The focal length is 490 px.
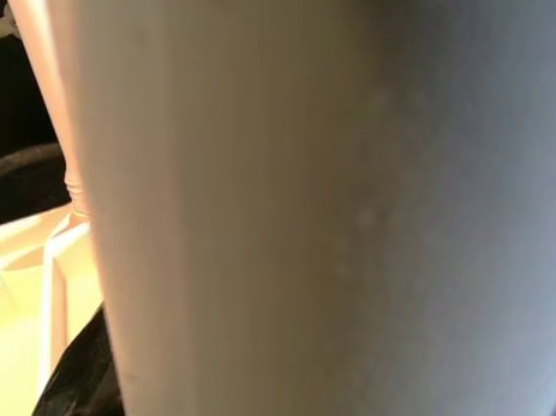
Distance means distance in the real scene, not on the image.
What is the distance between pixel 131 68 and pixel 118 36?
0.011 meters

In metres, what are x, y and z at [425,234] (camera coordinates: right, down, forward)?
(0.012, 0.002, 0.042)

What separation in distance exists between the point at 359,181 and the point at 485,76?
0.012 m

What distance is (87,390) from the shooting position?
61 millimetres

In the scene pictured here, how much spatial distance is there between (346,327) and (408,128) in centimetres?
1.8

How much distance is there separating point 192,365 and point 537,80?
39 millimetres

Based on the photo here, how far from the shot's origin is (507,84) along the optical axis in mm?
38

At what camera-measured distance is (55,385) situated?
6.5 centimetres

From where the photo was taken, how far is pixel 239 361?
0.150ft

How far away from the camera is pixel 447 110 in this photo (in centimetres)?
3.8

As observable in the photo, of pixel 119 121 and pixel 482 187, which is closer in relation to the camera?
pixel 482 187

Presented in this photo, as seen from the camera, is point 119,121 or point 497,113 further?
point 119,121

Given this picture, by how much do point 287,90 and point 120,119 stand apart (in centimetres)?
3.1

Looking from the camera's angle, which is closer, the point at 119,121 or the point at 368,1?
the point at 368,1

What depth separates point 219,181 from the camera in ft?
0.138

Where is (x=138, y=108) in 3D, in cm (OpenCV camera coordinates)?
(-1.6, -1.2, 5.5)

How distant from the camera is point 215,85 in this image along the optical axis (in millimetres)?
41

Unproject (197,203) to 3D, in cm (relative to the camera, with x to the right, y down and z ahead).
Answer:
(-0.7, 0.0, 4.3)

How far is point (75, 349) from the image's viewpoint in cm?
6.8

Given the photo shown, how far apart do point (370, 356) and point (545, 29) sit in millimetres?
30

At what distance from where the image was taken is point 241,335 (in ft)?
0.146
